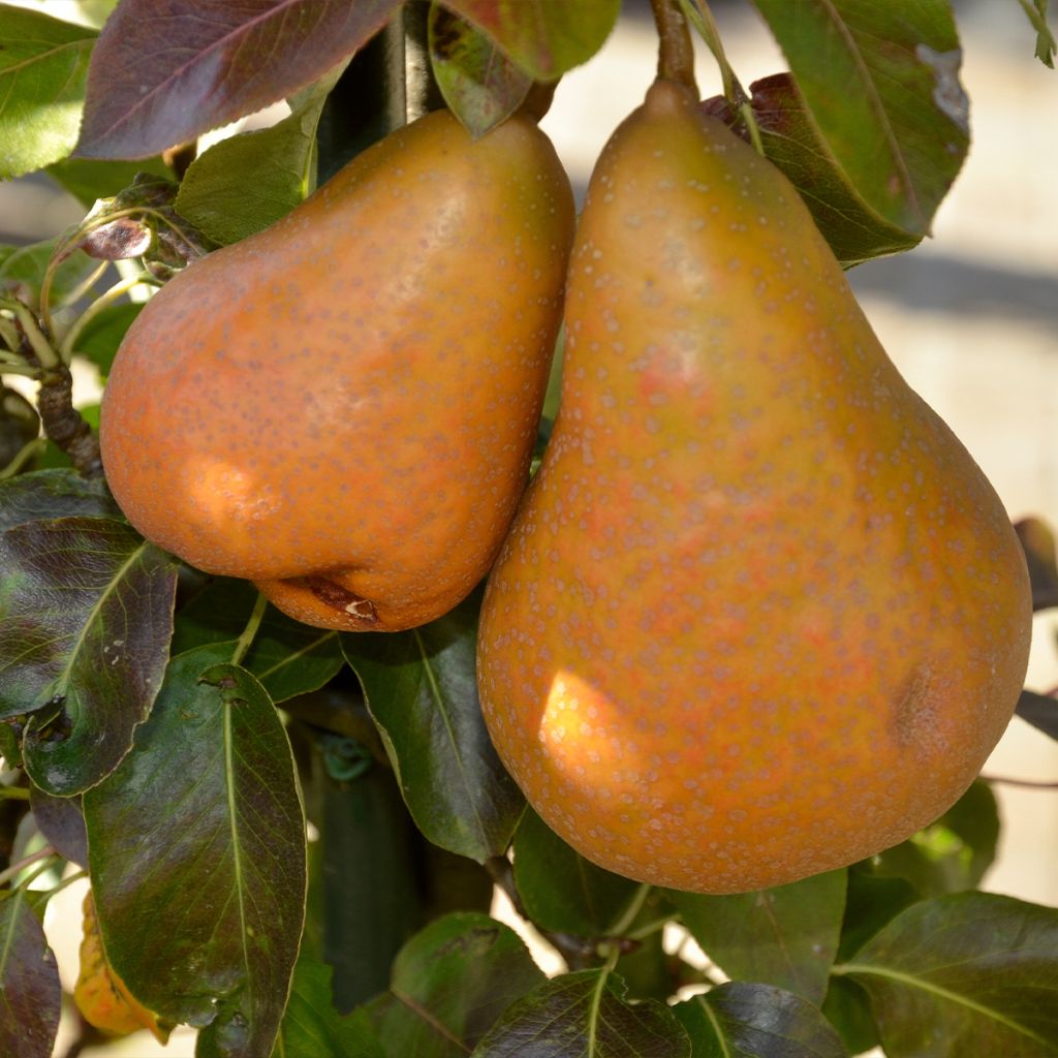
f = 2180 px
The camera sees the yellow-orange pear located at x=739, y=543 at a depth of twenty-eight centimetres.
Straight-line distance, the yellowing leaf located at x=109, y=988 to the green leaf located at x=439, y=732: eight centimetres.
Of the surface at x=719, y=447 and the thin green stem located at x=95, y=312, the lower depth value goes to the surface at x=719, y=447.
